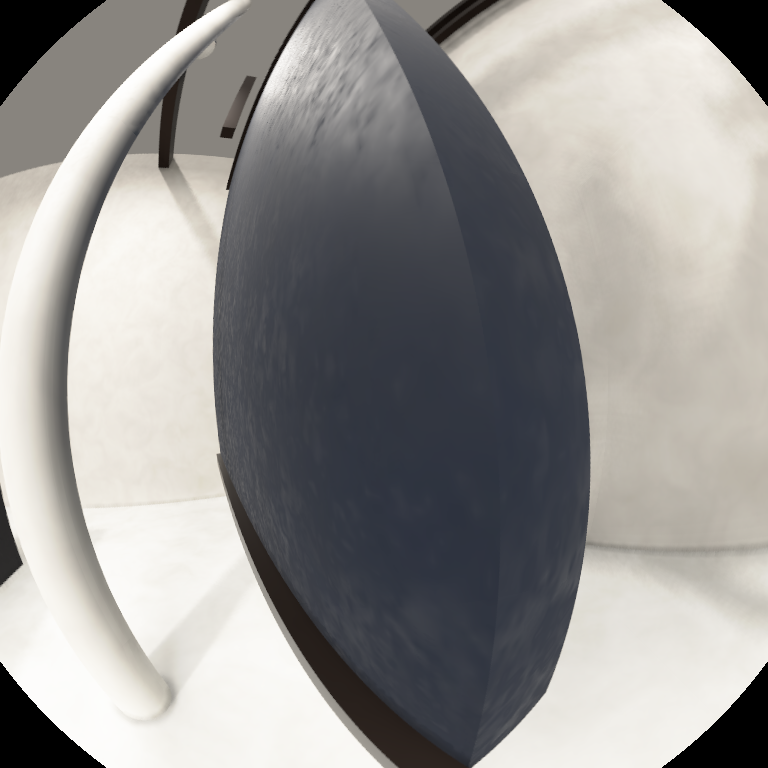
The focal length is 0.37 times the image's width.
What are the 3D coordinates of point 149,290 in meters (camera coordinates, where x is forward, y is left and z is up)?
(2.783, 3.154, 1.257)

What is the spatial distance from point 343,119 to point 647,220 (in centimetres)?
165.7

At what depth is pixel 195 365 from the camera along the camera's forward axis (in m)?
3.136

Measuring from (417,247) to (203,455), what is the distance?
3862 mm

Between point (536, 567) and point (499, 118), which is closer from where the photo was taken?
point (536, 567)

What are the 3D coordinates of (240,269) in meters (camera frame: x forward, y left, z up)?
(0.717, 0.420, 0.335)

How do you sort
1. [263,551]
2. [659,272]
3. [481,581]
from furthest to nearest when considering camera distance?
[659,272], [263,551], [481,581]

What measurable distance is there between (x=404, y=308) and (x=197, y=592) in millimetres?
1915

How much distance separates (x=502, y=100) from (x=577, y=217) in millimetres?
1309

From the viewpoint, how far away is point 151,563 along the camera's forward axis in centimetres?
127.3

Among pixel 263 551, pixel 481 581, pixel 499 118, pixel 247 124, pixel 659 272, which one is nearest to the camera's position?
pixel 481 581

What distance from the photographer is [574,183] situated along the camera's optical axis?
113.5cm

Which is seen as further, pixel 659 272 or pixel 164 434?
pixel 164 434

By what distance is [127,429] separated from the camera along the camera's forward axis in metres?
2.494

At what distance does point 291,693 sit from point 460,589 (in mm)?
1128

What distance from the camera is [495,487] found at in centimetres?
10.4

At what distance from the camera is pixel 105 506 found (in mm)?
2115

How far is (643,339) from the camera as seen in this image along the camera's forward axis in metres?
0.998

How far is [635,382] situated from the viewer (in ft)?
3.445

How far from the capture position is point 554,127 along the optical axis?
3.599 feet

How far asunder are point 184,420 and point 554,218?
13.722 ft

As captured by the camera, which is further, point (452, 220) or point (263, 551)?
point (263, 551)

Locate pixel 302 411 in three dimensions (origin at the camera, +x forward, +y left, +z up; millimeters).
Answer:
(279, 82, -28)
